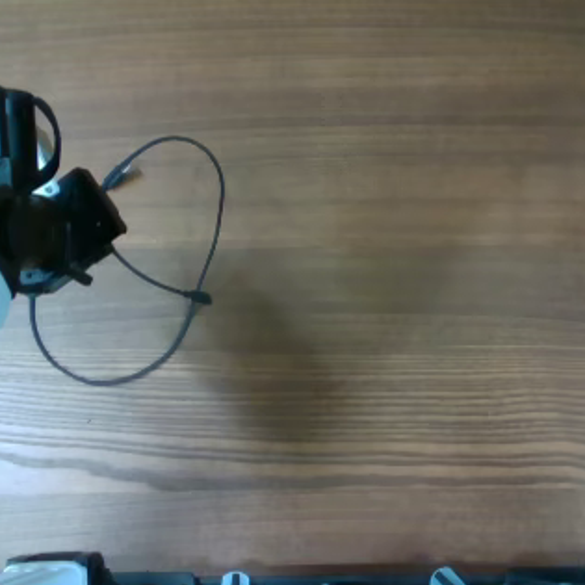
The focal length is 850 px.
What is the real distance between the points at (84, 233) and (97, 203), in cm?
2.6
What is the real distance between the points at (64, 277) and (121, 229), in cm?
6.6
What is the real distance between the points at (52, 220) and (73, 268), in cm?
6.8
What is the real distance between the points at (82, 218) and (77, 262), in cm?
3.7
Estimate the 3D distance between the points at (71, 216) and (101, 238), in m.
0.031
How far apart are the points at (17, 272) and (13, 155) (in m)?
0.094
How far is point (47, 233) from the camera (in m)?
0.625
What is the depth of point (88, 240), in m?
0.690
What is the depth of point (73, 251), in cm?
67.6
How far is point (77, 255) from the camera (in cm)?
68.7
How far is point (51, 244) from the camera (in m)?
0.633
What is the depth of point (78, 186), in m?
0.689
